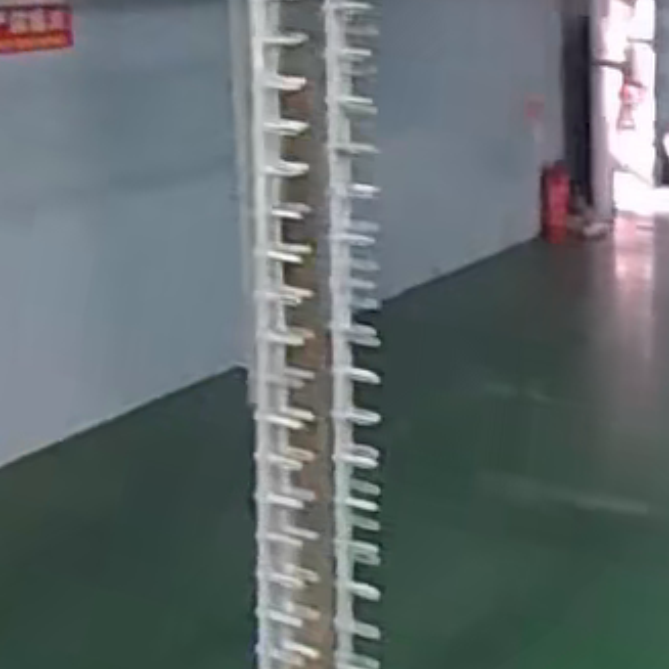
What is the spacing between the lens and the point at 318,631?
156.8 centimetres

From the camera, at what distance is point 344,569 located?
62.64 inches

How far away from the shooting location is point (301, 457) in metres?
1.41

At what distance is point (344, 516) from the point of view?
5.150ft

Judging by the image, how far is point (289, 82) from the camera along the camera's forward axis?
1283 millimetres

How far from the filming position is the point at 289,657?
58.30 inches

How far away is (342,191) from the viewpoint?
57.51 inches
